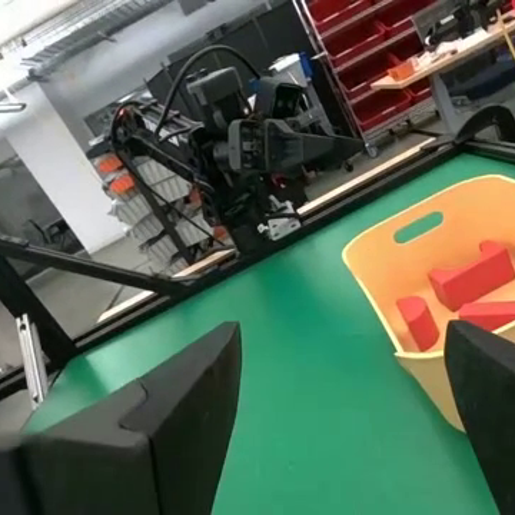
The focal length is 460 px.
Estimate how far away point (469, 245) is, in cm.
40.4
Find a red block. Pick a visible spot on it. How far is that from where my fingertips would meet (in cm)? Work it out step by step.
Where the fingertips would meet: pixel (341, 339), depth ≈ 10.9 cm
Red block: pixel (464, 283), depth ≈ 36.5 cm
Forward = object depth - fingertip depth = 36.5 - 10.9 = 25.6 cm
Right of the fingertips ≈ 12.2 cm
Down from the fingertips ≈ 0.0 cm
Straight-line distance = √(forward² + right² + down²) = √(25.6² + 12.2² + 0.0²) = 28.4 cm
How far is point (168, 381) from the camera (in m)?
0.07
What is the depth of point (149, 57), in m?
4.40
